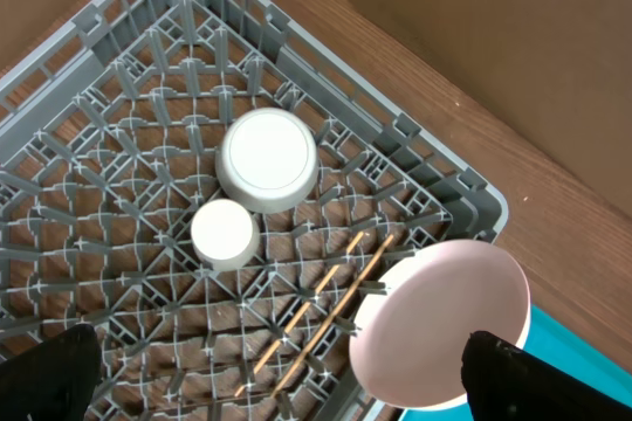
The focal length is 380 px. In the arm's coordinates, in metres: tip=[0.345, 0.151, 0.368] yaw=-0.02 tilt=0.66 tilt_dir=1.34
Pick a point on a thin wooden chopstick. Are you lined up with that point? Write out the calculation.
Thin wooden chopstick: pixel (358, 235)
Where the gripper would land if it went straight down: (230, 296)
Gap right in the image ≈ 0.155 m
Gap up in the image ≈ 0.075 m
Image right, in the arm's axes = (cos(yaw), sin(yaw)) = (cos(-0.02), sin(-0.02)) = (1.000, -0.020)
Image up, in the arm's axes = (-sin(yaw), cos(yaw)) = (0.020, 1.000)
Move = gap right × image right + gap up × image up = 0.155 × (1.000, -0.020) + 0.075 × (0.020, 1.000) = (0.157, 0.072) m
Target = tip + move = (0.345, 0.151) + (0.157, 0.072) = (0.502, 0.223) m
Distance to move = √(0.157² + 0.072²) = 0.173 m
Lined up (within 0.02 m)? 0.173 ≥ 0.02, so no
